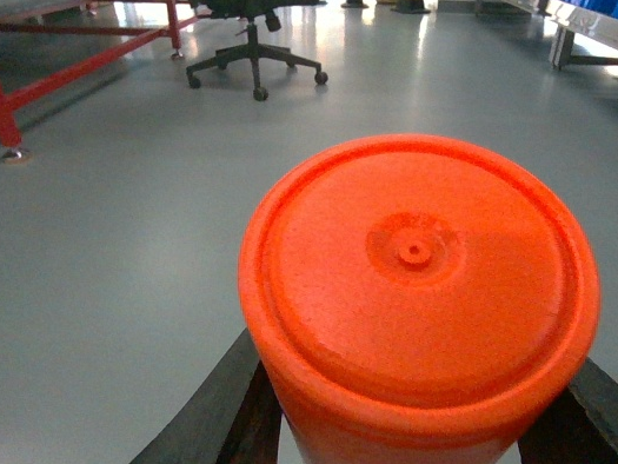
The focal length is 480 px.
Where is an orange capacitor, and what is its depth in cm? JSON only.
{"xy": [422, 284], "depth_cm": 6.3}
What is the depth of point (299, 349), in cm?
6.0
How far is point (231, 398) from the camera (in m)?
0.069
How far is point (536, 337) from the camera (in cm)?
6.1
